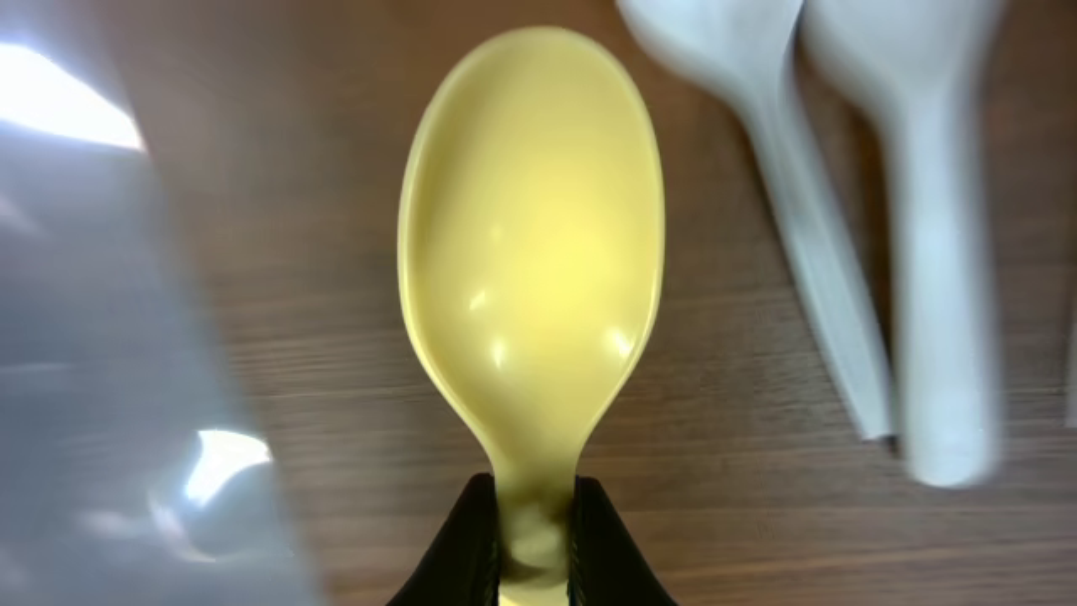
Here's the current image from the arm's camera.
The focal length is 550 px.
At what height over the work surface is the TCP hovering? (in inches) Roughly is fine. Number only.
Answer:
2
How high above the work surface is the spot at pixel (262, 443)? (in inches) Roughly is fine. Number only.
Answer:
0
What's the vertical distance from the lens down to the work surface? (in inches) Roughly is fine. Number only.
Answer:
5
